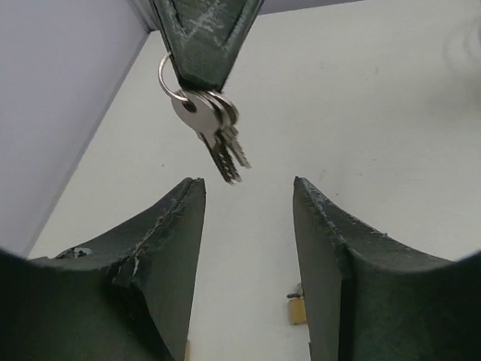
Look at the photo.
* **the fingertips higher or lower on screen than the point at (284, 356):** higher
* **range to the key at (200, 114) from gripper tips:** 47mm
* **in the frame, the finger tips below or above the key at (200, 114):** below
